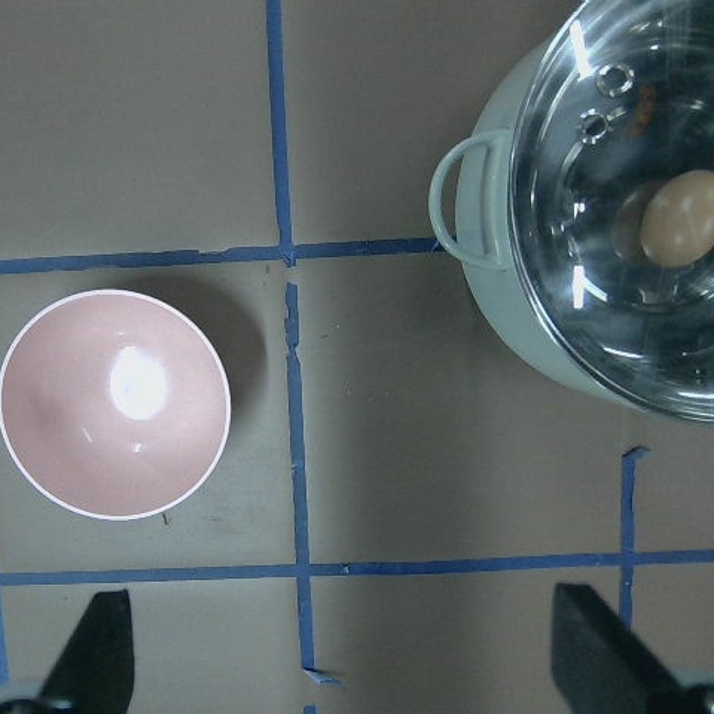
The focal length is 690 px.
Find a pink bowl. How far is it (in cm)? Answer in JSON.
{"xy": [113, 403], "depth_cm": 50.2}
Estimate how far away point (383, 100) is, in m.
0.471
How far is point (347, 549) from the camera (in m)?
0.518
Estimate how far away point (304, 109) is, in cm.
47.4
